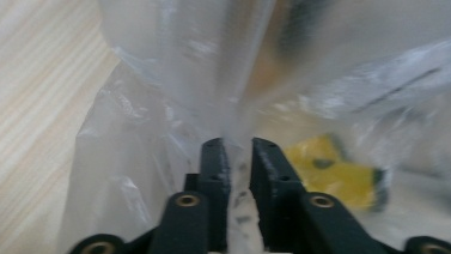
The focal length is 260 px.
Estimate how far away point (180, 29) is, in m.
0.18
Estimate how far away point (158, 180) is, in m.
0.15
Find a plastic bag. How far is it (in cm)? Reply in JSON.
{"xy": [285, 71], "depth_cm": 17.7}
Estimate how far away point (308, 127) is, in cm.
17.2
